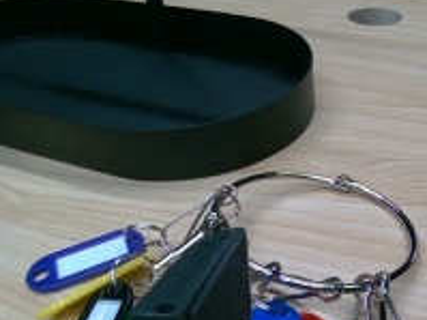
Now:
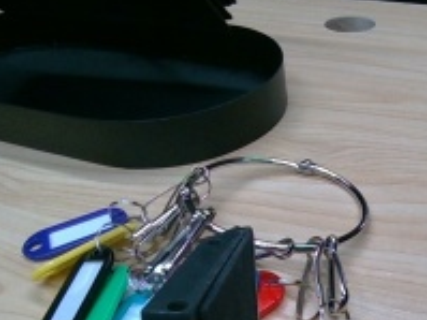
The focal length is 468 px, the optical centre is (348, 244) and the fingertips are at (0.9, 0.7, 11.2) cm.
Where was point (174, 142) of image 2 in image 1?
[194, 151]
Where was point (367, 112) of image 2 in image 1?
[404, 119]
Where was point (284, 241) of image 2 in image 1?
[329, 280]
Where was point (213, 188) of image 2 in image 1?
[241, 209]
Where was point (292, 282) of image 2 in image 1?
out of view
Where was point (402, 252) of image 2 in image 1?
out of view
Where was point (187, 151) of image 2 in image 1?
[209, 161]
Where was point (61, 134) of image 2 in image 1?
[68, 141]
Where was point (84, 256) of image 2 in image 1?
[98, 292]
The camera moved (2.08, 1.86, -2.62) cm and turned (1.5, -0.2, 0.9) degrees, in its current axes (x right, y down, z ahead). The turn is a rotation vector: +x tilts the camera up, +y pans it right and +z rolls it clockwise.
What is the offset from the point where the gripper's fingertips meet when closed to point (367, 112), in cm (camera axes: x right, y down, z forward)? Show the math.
Match in image 1: (404, 119)
Lens distortion: small
Without the rotation = (404, 119) rotated by (-1.5, 0.2, -0.9) degrees = (403, 131)
Disparity in x = 403 - 367 = 36 px
Pixels from centre = 403 - 348 = 55 px
Depth = (focal length * move right - pixels from centre * move ahead) / disparity = (468 * 2.08 - 55 * (-2.62)) / 36 = (973.44 - (-144.1)) / 36 = 1117.54 / 36 = 31.0 cm
Right of the camera = (x - centre x) * depth / focal length = (367 - 348) * 31.0 / 468 = 1.3 cm
Down from the camera = (y - centre y) * depth / focal length = (112 - 244) * 31.0 / 468 = -8.7 cm
From the fingertips = (right, down, depth) - fingertips = (1.3, -8.7, 31.0) - (0.9, 0.7, 11.2) = (0.4, -9.4, 19.8) cm
Is that point where the fingertips would close? no
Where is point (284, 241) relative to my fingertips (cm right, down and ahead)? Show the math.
Match in image 1: (329, 280)
Lens distortion: small
Without the rotation = (329, 280) rotated by (-1.5, 0.2, -0.9) degrees = (331, 293)
Disparity in y = 293 - 241 = 52 px
Pixels from centre = 293 - 244 = 49 px
Depth = (focal length * move down - pixels from centre * move ahead) / disparity = (468 * 1.86 - 49 * (-2.62)) / 52 = (870.48 - (-128.38)) / 52 = 998.86 / 52 = 19.2 cm
Right of the camera = (x - centre x) * depth / focal length = (284 - 348) * 19.2 / 468 = -2.6 cm
Down from the camera = (y - centre y) * depth / focal length = (241 - 244) * 19.2 / 468 = -0.1 cm
From the fingertips = (right, down, depth) - fingertips = (-2.6, -0.1, 19.2) - (0.9, 0.7, 11.2) = (-3.5, -0.8, 8.0) cm
Is that point where the fingertips would close? no
